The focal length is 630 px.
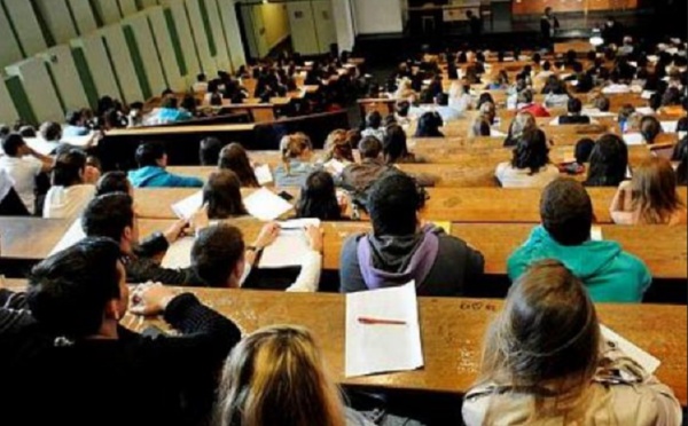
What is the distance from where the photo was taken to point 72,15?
10.2 meters

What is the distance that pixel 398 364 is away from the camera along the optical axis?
68.0 inches

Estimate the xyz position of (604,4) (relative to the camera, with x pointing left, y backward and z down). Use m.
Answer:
(-6.85, -16.64, -5.50)

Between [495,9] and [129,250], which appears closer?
[129,250]

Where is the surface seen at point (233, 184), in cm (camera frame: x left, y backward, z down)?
(52, -298, -13)

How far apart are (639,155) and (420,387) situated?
11.1 ft

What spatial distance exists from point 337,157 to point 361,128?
3.91 meters

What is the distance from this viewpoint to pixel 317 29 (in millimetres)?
18734

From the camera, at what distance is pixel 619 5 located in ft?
54.2

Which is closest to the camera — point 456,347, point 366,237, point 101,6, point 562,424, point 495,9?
point 562,424

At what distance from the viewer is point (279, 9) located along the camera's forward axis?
1920cm

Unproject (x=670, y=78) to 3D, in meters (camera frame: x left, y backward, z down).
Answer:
(-4.80, -9.32, -1.98)

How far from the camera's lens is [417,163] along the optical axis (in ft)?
15.4

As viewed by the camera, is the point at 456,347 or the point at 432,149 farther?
the point at 432,149

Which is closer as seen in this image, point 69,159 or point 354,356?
point 354,356

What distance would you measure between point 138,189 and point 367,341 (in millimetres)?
2322

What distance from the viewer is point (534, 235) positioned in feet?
7.43

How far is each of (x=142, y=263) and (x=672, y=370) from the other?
1838mm

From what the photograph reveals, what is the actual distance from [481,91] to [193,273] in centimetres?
872

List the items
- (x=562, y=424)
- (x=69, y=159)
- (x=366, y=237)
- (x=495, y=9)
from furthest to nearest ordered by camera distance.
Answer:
(x=495, y=9) → (x=69, y=159) → (x=366, y=237) → (x=562, y=424)

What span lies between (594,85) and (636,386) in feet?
32.0

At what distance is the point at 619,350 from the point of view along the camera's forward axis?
149cm

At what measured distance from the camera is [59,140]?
5758 mm
